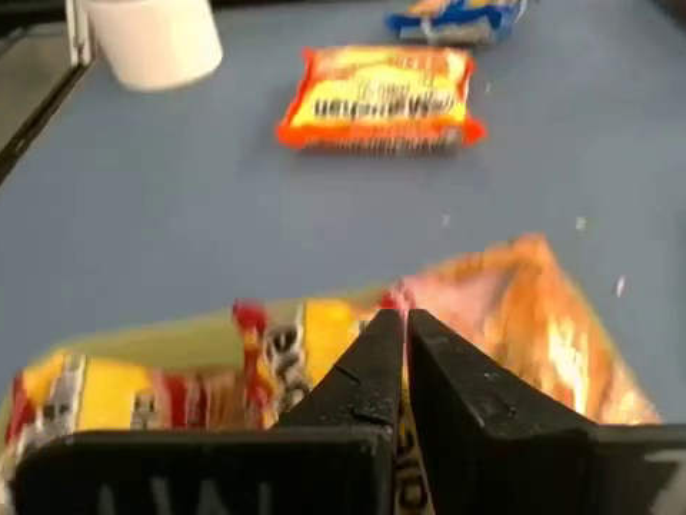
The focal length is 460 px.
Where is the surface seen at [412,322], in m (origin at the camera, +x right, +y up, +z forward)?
(0.015, -0.014, 0.097)

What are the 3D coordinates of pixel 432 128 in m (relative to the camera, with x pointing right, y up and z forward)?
(0.058, 0.083, 0.298)

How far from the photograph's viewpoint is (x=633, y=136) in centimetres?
30.8

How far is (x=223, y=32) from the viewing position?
483 mm

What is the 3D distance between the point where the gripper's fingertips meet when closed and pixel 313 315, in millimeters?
28

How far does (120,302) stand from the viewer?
0.255 m

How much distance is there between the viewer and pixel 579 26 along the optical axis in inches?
16.81

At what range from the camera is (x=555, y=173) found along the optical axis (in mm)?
291

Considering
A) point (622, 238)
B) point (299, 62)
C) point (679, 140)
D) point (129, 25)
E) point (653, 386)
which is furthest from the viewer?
point (299, 62)

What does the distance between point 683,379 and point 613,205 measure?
0.111 m

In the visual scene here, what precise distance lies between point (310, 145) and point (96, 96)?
0.219 metres

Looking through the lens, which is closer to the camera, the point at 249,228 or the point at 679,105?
the point at 249,228

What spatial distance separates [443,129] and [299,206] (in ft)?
0.343

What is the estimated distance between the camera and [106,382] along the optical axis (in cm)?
13.5

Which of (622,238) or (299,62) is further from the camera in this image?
(299,62)

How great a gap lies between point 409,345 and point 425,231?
0.597ft

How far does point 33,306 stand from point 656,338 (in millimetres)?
316

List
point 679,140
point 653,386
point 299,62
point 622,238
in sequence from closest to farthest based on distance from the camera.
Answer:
point 653,386
point 622,238
point 679,140
point 299,62

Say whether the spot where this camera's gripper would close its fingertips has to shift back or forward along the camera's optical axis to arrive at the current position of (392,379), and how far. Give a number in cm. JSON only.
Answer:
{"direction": "back", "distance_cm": 3.7}

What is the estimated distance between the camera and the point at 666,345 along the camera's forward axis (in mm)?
207

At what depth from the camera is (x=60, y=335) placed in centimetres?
24.5

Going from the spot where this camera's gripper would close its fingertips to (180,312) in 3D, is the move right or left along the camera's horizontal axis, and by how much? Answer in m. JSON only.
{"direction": "left", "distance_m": 0.100}

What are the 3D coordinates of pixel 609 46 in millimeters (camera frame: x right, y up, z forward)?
(235, 185, 397)

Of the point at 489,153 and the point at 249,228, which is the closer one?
the point at 249,228

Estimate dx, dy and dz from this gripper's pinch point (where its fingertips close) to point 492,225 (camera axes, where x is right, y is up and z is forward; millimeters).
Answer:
(70, 37, 158)

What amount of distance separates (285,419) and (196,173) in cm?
28.9

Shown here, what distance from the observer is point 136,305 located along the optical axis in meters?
0.254
